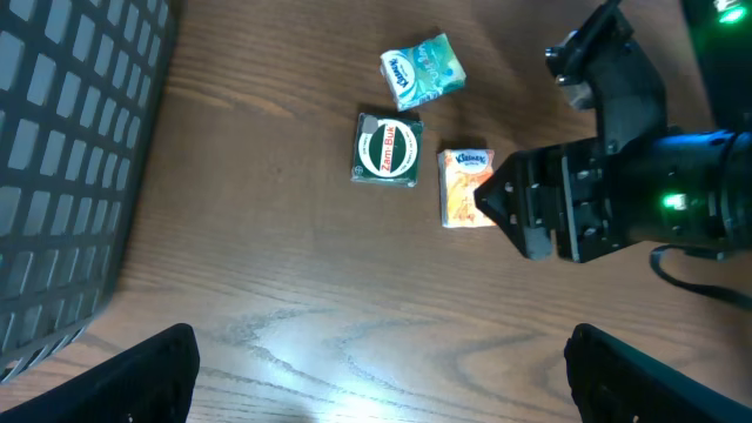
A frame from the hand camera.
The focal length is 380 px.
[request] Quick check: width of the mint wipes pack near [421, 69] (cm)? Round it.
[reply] 7 centimeters.
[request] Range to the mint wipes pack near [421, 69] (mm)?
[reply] 358 millimeters.
